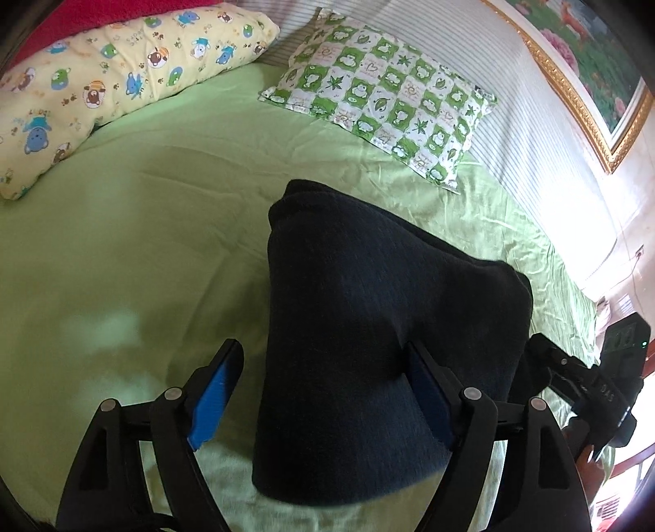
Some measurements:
What's the camera depth reading for pixel x=266, y=161 in inches?
=> 9.2 inches.
Distance of pixel x=281, y=233 from the lens in inches?
=> 4.7 inches.
Please tell me whether pixel x=508, y=276 or pixel x=295, y=328 is farther from the camera.
=> Pixel x=508, y=276.
What distance is pixel x=139, y=231 from the camera at in inches?
=> 5.6 inches.
Estimate depth: pixel x=414, y=245. (Unit: inches)
=> 5.3 inches.
I want to know how far pixel x=297, y=278 is from the camera. (Unit: inches)
=> 4.3 inches.
In the actual world, pixel x=139, y=231 is how far from pixel x=266, y=161 in inches?
=> 5.7 inches.
